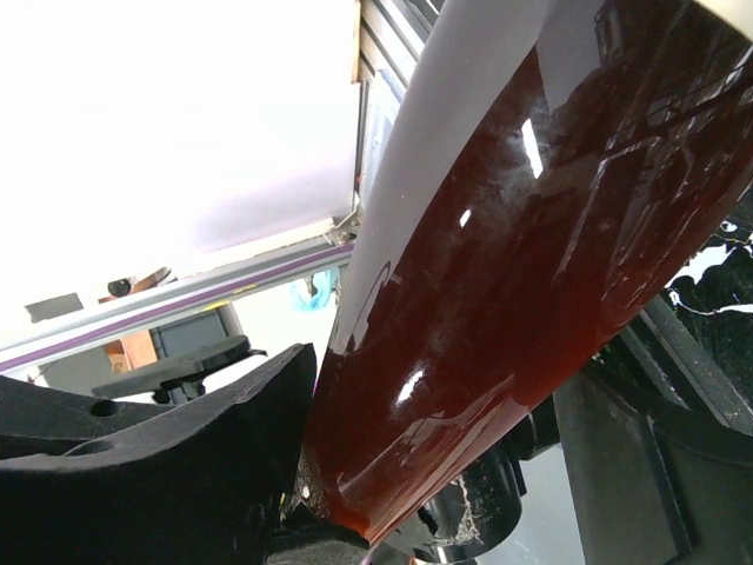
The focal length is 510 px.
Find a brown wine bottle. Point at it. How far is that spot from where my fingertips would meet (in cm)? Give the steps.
Where the fingertips would meet: pixel (431, 353), depth ≈ 14.9 cm
Brown wine bottle: pixel (598, 114), depth ≈ 7.6 cm
Forward = object depth - fingertip depth = 7.6 - 14.9 = -7.3 cm
Right of the fingertips ≈ 2.6 cm
Down from the fingertips ≈ -4.5 cm
Total distance = √(forward² + right² + down²) = √((-7.3)² + 2.6² + (-4.5)²) = 9.0 cm
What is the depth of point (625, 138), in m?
0.077
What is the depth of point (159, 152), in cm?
41.6
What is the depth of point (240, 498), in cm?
9.4
